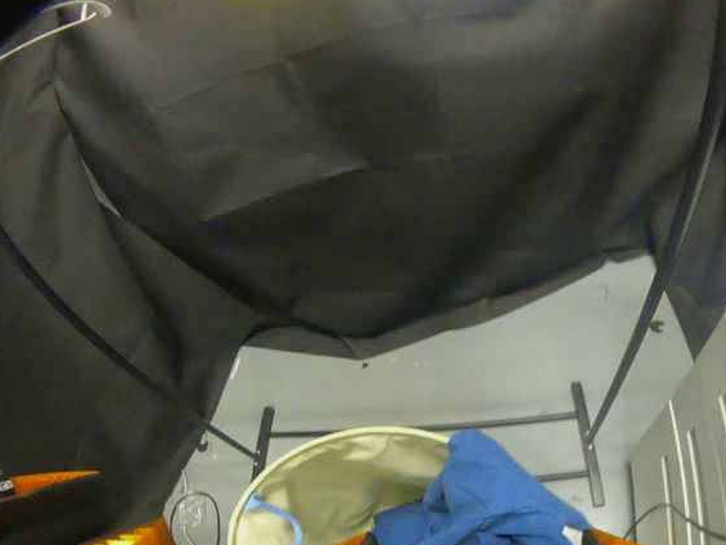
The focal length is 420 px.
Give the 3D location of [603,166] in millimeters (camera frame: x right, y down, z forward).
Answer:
(581, -342, 908)

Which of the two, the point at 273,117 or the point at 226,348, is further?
the point at 226,348

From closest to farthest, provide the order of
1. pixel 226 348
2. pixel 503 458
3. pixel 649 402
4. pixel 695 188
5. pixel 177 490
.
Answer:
pixel 695 188, pixel 503 458, pixel 649 402, pixel 177 490, pixel 226 348

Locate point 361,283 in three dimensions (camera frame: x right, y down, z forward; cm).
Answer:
(-0.4, 3.2, 111.1)

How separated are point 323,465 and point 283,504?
8.8 cm

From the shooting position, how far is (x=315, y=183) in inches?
37.81

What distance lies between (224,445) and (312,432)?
0.28 metres

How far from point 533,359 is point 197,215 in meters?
0.99

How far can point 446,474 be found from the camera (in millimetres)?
429

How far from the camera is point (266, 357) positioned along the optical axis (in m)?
1.26

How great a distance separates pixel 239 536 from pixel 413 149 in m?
0.87

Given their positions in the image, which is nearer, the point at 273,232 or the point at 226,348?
the point at 273,232

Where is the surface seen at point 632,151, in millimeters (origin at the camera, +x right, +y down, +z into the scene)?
(659, -406, 880)

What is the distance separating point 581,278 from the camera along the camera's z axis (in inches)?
45.93

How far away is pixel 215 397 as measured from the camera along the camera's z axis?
1.17m

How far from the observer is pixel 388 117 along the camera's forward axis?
85.4cm

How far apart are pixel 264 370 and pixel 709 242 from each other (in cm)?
144.6

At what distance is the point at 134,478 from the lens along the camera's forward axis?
3.014ft

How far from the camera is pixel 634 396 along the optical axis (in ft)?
2.71

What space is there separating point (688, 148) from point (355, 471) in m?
1.19

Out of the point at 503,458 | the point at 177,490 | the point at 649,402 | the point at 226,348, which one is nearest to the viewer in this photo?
the point at 503,458

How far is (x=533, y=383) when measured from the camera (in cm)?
93.9

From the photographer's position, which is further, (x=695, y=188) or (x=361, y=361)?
(x=361, y=361)
